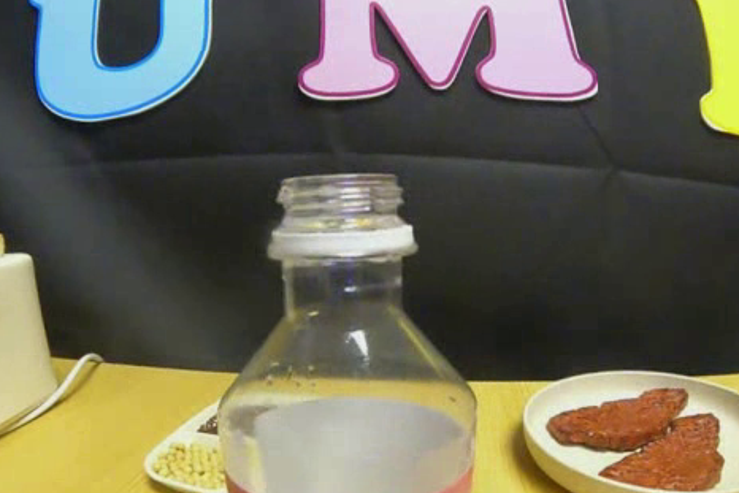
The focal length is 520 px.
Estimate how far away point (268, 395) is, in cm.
10.3
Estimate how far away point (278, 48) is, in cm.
53.8
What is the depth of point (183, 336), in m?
0.648
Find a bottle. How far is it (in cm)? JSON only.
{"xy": [351, 400], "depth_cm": 9.9}
